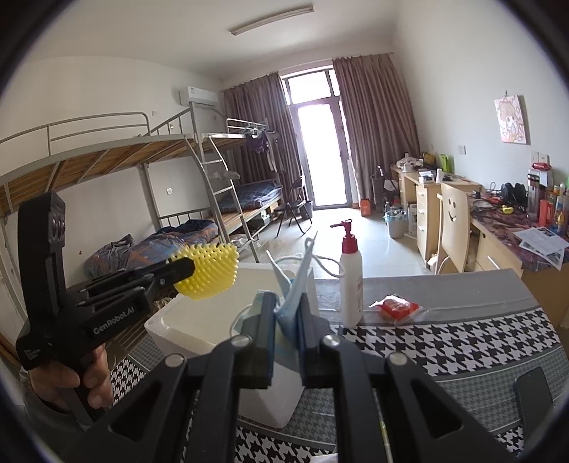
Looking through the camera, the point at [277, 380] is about 19 cm away.
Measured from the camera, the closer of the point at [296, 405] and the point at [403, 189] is the point at [296, 405].
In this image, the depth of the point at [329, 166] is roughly 369 cm.
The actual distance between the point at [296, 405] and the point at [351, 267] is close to 23 cm.
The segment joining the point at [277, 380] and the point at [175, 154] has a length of 293 cm.
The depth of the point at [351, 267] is 34 cm.
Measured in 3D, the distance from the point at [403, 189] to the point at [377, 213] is 90 cm.
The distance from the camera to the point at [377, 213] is 322 cm.
